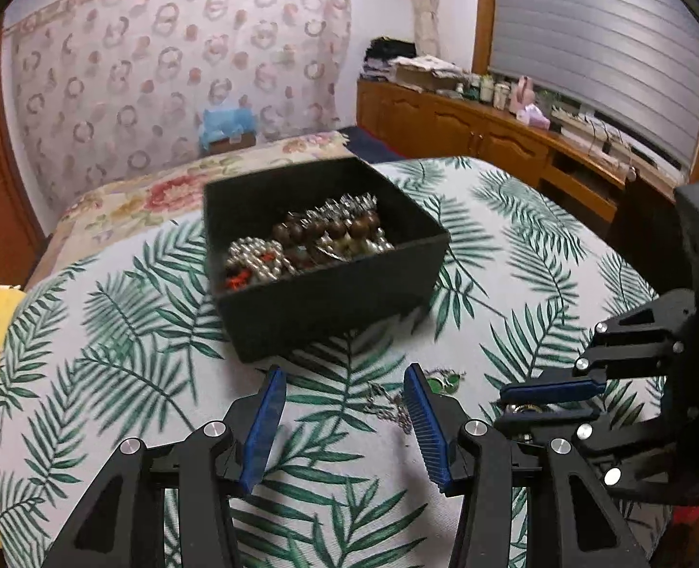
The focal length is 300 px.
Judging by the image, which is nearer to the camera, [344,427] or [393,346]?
[344,427]

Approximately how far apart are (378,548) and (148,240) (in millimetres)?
297

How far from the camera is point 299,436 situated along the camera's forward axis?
13.0 centimetres

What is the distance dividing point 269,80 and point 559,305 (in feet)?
6.788

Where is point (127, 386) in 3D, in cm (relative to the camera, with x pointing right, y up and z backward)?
(-13.6, -6.1, -13.7)

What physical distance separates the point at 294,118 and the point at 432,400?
7.048ft

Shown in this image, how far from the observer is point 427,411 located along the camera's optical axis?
8.8 centimetres

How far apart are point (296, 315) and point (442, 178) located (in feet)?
0.952

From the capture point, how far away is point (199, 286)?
0.654 ft

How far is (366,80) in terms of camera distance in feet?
5.925

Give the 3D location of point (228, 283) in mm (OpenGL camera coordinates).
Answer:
(-82, 1, -192)

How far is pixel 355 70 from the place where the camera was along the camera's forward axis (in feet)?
5.931

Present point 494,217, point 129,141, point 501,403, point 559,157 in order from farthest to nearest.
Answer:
point 129,141
point 559,157
point 494,217
point 501,403

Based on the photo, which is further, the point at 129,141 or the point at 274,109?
the point at 274,109

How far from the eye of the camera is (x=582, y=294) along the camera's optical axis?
0.697 ft

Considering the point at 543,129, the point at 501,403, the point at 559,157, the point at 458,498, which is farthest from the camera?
the point at 543,129

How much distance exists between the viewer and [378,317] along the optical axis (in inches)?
7.12

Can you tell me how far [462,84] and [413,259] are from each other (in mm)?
1849

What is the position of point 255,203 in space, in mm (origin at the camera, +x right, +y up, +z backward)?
(-74, 64, -221)

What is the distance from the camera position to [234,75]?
146.8 centimetres

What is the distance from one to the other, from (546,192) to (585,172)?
23.5 centimetres

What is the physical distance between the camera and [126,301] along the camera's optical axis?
0.606ft
